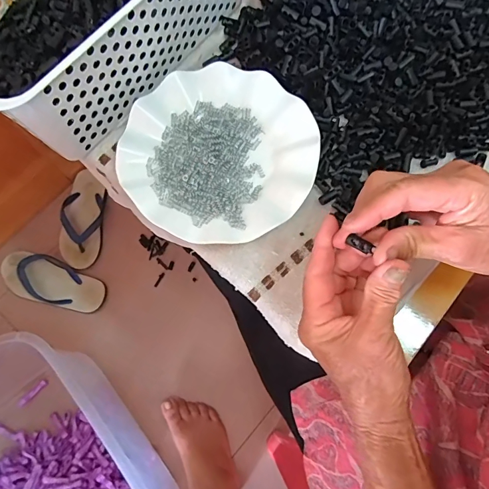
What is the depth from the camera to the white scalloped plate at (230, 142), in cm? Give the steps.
Edges: (116, 152), (320, 152)
Physical size across the view ≈ 19.8 cm
Size in the image = 320 − 116 = 204 px
Focal length ≈ 380 px
Distance = focal length × physical size / size in the image = 380 × 19.8 / 204 = 36.9 cm
